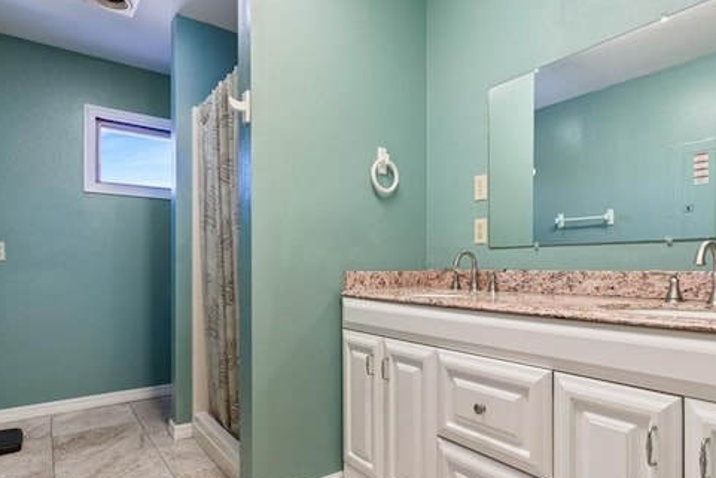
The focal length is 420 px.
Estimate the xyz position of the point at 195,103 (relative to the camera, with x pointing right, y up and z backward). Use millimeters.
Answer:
(-961, 794, -2593)

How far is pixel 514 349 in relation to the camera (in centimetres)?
112

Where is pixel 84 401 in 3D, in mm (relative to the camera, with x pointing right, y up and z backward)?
(-1853, -1105, -2831)

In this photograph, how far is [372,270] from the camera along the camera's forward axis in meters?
1.88

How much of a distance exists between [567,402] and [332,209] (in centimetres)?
112

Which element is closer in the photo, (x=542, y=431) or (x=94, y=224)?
(x=542, y=431)

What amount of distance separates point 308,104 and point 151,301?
2.17 meters

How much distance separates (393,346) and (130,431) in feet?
6.28

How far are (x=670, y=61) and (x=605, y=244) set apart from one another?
24.4 inches

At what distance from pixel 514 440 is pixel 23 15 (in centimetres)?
331

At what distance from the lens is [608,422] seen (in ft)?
3.03

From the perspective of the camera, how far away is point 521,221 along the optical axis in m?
1.78

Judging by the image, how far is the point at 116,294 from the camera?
3.02 meters

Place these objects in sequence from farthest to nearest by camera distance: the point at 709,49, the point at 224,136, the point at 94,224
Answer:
the point at 94,224 > the point at 224,136 > the point at 709,49

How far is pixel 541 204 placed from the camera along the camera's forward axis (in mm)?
1728

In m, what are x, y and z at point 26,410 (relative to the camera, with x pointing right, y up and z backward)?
(-2.11, -1.09, -2.66)

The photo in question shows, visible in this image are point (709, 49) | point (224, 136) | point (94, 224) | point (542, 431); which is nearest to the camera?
point (542, 431)

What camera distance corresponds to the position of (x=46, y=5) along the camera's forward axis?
246cm

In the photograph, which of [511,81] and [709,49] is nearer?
[709,49]

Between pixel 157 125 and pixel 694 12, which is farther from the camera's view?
pixel 157 125

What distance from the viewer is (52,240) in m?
2.83

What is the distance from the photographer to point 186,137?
256 centimetres

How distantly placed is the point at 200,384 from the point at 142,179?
1627 mm
